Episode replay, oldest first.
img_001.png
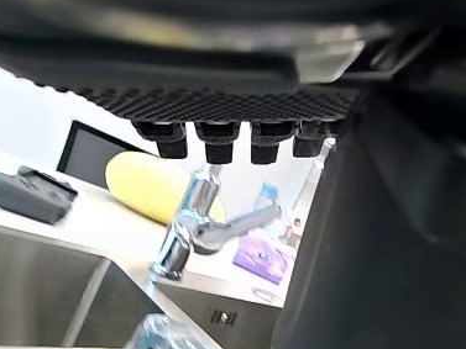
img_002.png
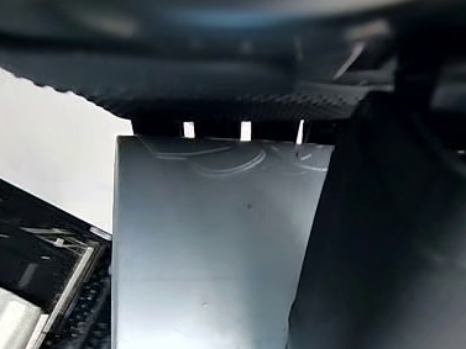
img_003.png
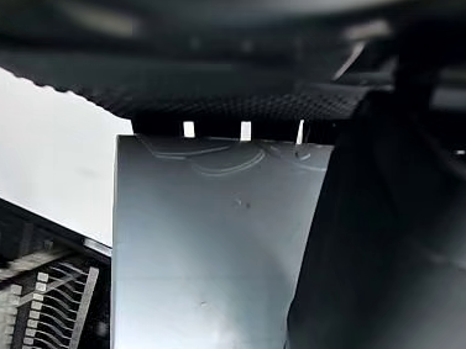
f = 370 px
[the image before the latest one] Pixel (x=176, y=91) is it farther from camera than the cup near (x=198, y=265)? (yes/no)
no

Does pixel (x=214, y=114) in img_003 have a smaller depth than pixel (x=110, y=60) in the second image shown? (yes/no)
no

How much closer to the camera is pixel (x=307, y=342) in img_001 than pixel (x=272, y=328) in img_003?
2.8cm

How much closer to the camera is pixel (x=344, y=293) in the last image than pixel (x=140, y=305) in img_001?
28.0cm

